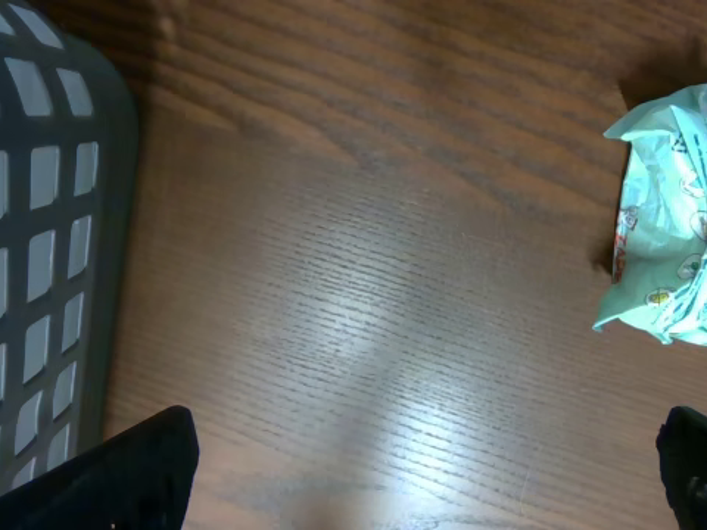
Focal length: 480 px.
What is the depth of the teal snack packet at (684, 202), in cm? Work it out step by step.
Real size ~ 11.5 cm
Endpoints: (668, 344), (698, 83)
Size in the image = sqrt((698 - 668)**2 + (344 - 83)**2) = 263 px
Distance = focal length * real size / size in the image = 480 * 11.5 / 263 = 21.0 cm
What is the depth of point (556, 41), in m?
0.212
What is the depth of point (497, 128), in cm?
22.5
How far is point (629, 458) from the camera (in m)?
0.273
